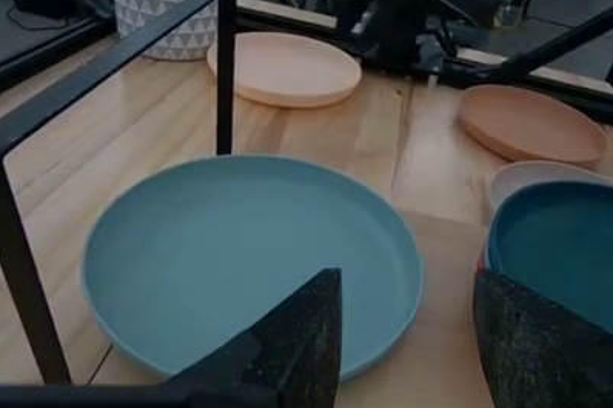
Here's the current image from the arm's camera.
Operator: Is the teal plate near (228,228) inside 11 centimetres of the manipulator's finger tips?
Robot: no
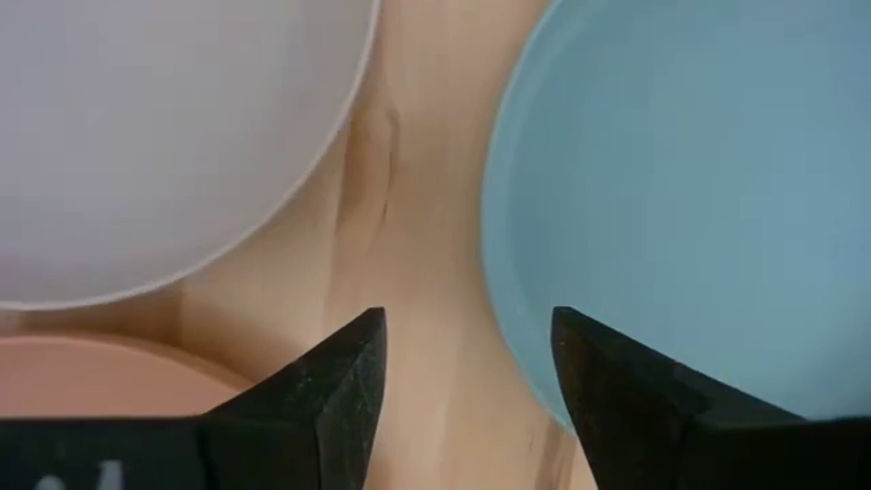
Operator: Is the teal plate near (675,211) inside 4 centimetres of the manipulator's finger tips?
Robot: no
